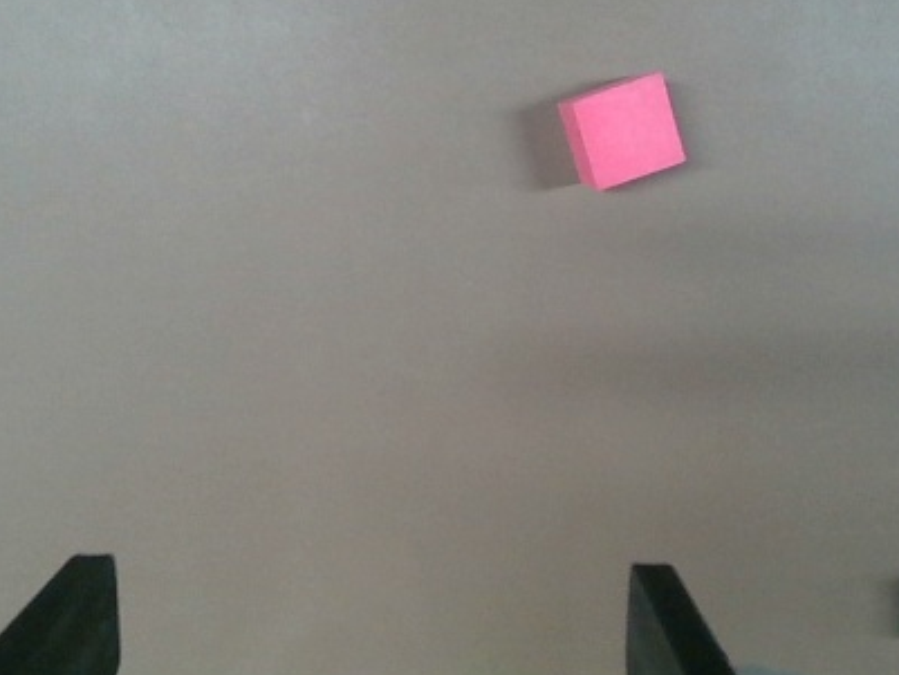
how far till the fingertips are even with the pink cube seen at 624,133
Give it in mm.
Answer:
About 400 millimetres along the axis.
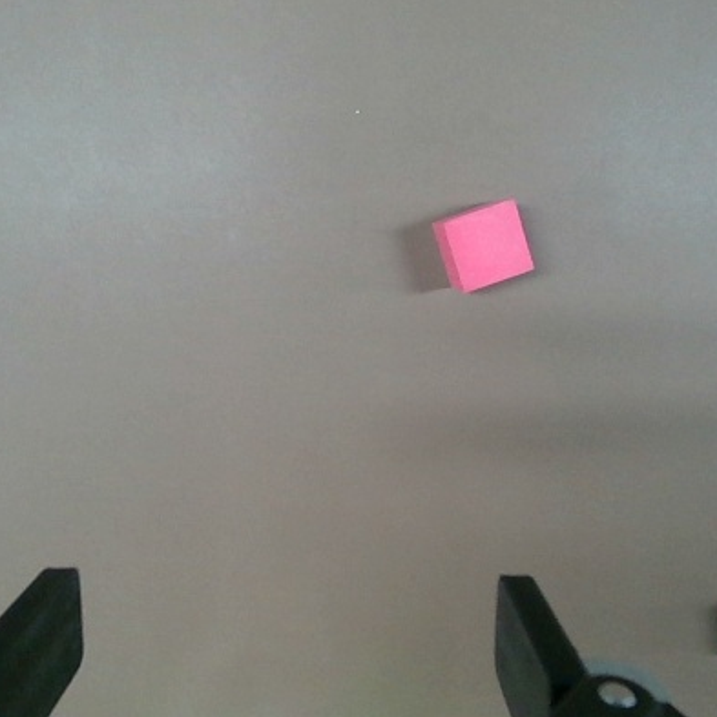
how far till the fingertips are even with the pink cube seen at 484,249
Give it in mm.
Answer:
About 410 millimetres along the axis.
